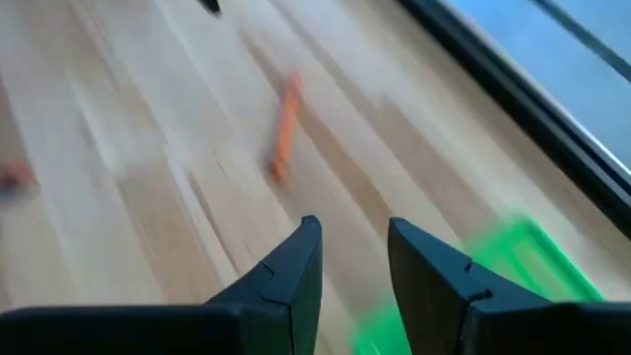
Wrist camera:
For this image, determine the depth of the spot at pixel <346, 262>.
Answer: around 8.8 in
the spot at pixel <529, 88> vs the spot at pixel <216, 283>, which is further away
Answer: the spot at pixel <529, 88>
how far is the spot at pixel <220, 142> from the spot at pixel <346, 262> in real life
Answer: around 4.9 in
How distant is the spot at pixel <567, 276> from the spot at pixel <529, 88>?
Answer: around 5.9 in
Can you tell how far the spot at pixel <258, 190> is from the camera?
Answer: around 9.6 in
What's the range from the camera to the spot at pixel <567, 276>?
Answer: around 6.5 in
